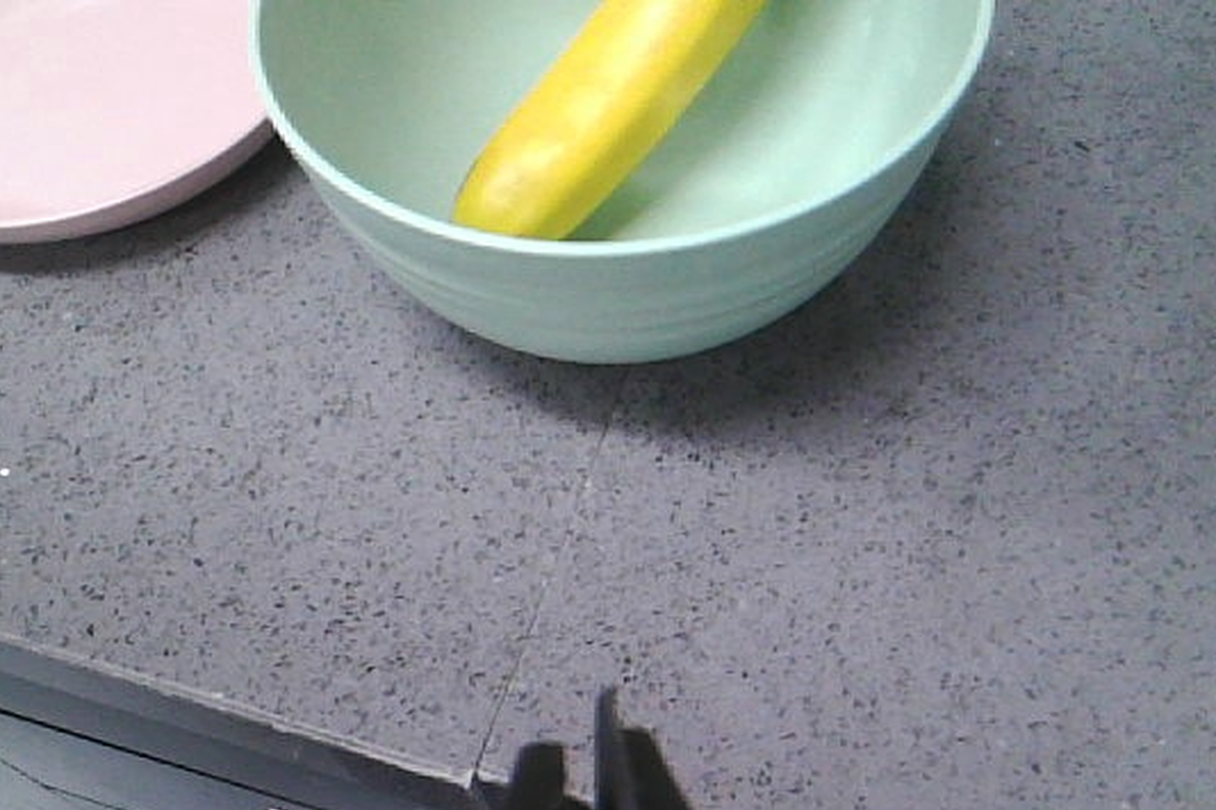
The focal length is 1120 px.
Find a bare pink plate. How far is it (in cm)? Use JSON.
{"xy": [7, 119], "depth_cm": 42.3}
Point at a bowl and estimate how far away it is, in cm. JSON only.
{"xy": [811, 135], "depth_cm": 37.1}
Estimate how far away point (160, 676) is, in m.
0.31
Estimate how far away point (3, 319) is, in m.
0.38
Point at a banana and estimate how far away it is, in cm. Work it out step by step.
Location: (638, 62)
Edges: (553, 65), (654, 147)
Size in pixels = sqrt((654 - 553)^2 + (147 - 65)^2) = 130 px
True size: about 3.9 cm
Distance = focal length * true size / size in pixels = 1120 * 3.9 / 130 = 33.6 cm
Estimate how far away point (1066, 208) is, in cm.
37.3
